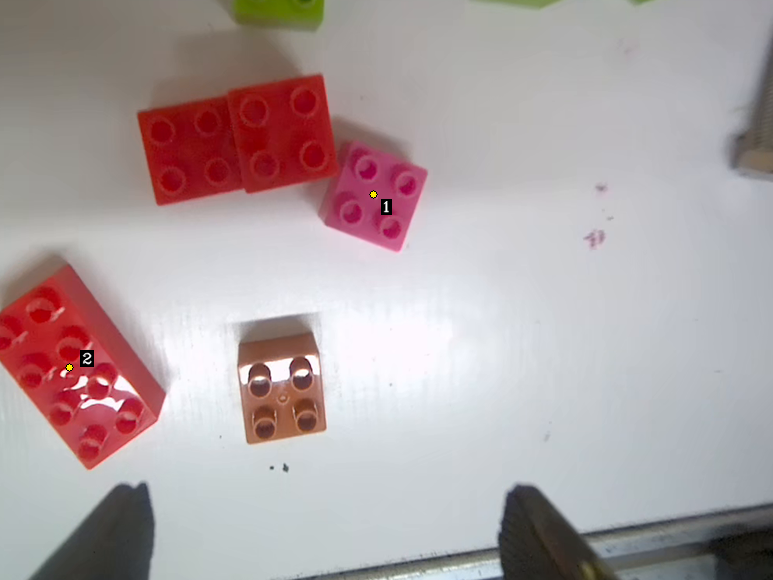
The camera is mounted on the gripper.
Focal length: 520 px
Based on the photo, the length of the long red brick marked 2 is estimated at 61 millimeters.
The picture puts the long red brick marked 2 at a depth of 182 millimeters.
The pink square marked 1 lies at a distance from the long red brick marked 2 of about 121 millimeters.
